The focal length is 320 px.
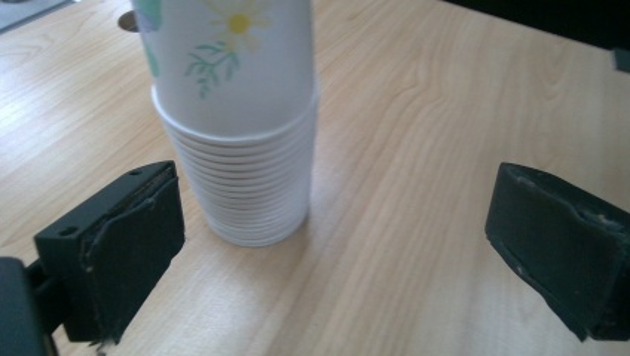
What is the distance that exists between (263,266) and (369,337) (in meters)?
0.072

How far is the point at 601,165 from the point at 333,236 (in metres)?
0.235

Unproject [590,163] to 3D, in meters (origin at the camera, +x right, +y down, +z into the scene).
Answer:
(0.227, -0.012, 0.263)

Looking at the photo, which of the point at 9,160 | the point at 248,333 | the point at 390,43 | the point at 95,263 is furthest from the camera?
the point at 390,43

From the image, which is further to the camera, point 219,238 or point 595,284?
point 219,238

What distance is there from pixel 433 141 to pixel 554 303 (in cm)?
20.8

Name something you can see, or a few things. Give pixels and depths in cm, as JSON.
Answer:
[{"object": "small dark disc", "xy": [128, 22], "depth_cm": 33.8}]

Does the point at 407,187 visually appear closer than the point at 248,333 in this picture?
No

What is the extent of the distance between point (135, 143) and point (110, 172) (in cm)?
3.0

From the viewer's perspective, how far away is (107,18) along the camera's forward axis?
1.113ft

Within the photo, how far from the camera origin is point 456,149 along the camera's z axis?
26.2 centimetres

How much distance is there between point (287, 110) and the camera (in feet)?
0.413

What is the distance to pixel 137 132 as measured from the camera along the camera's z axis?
250mm

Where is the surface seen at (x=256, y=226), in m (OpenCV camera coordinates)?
(-0.033, 0.027, 0.180)

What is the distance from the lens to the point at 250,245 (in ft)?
0.650

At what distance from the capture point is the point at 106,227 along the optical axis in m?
0.064

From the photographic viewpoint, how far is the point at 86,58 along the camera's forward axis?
0.300 m

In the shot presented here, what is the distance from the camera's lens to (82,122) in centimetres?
25.3
